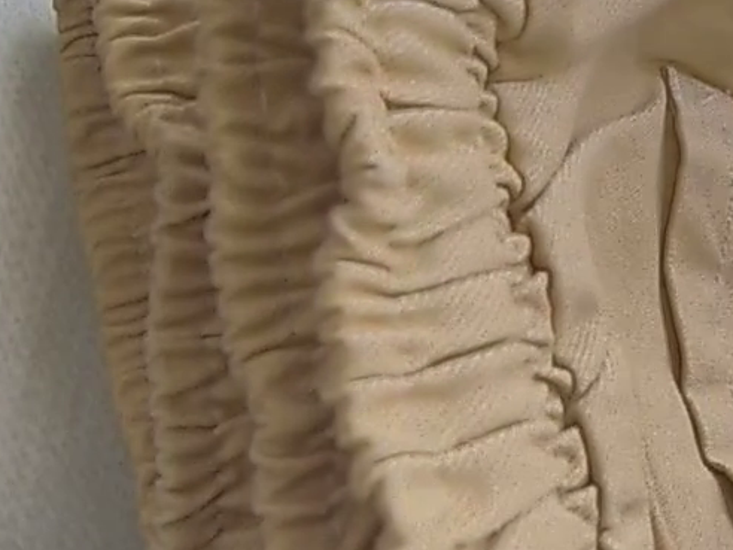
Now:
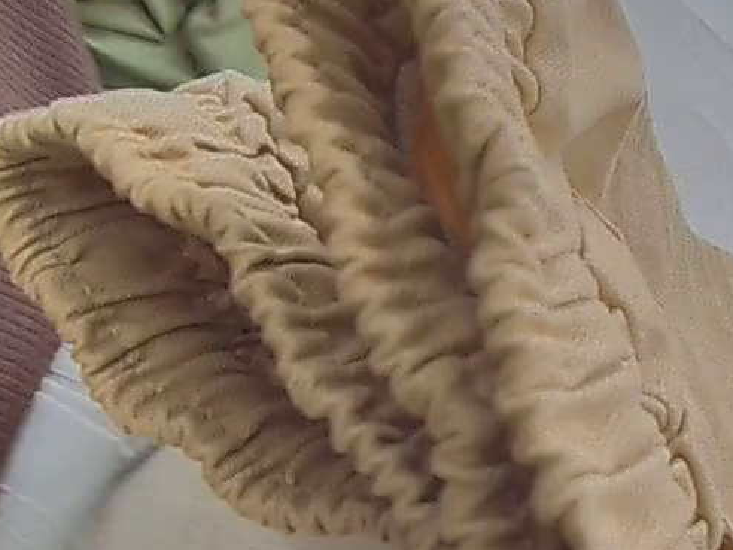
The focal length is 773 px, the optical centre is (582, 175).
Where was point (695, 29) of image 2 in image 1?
out of view
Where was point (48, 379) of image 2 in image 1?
out of view
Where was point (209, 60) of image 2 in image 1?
out of view
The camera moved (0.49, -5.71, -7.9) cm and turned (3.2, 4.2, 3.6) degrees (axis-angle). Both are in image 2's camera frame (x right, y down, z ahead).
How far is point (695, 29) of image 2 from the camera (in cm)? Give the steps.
Match in image 1: out of view, so can't triangulate
Depth: about 57.5 cm
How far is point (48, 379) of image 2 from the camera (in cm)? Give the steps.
Match in image 1: out of view, so can't triangulate
Depth: about 12.4 cm
